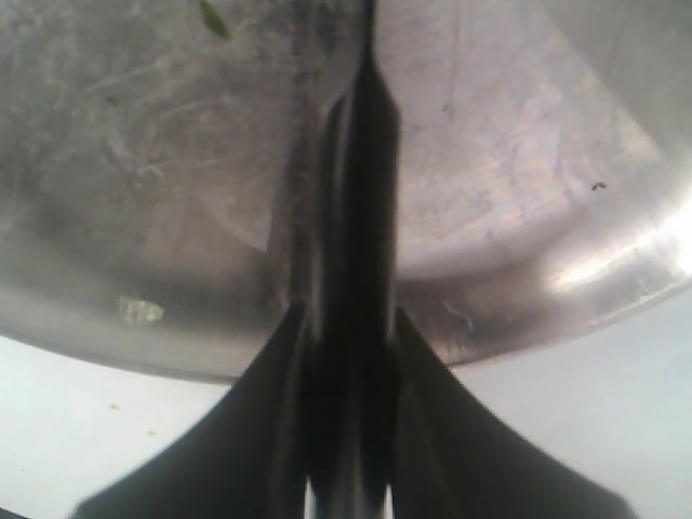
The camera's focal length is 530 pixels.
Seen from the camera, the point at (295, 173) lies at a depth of 11.2 centimeters.
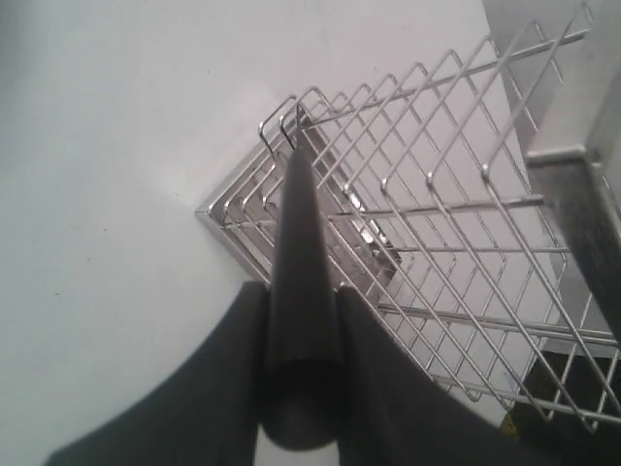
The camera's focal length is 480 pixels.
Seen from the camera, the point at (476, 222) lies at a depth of 46.9 centimeters.
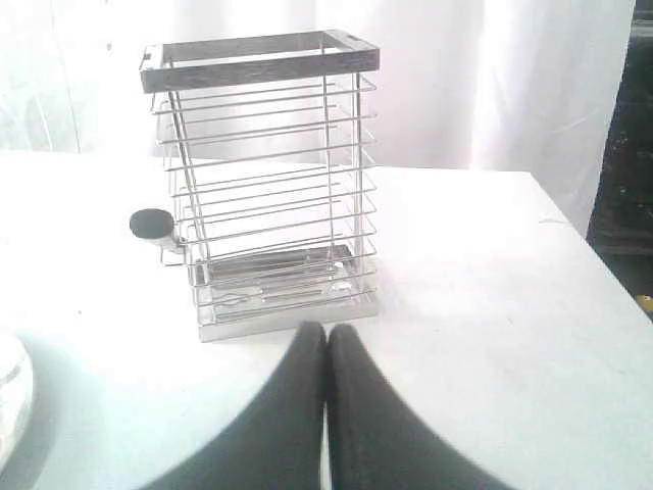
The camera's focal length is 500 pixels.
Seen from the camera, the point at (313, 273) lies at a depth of 46.1 centimeters.
